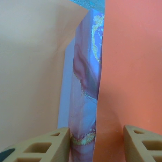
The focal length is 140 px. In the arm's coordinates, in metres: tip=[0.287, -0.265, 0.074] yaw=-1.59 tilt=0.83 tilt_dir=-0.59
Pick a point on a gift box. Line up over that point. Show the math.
Gift box: pixel (85, 80)
Spot straight below the gripper: (95, 132)
Gap right in the picture ≈ -0.014 m
Gap up in the picture ≈ 0.034 m
Picture right, in the arm's axes = (cos(yaw), sin(yaw)) = (cos(-1.59), sin(-1.59)) = (-0.019, -1.000)
Picture up, in the arm's axes = (-sin(yaw), cos(yaw)) = (1.000, -0.019)
Move = gap right * picture right + gap up * picture up = -0.014 * (-0.019, -1.000) + 0.034 * (1.000, -0.019) = (0.034, 0.013) m
New position = tip + move = (0.287, -0.265) + (0.034, 0.013) = (0.321, -0.252) m
Length of the move = sqrt(0.034^2 + 0.013^2) = 0.036 m
Lined up to begin with (within 0.02 m)? 0.036 >= 0.02, so no
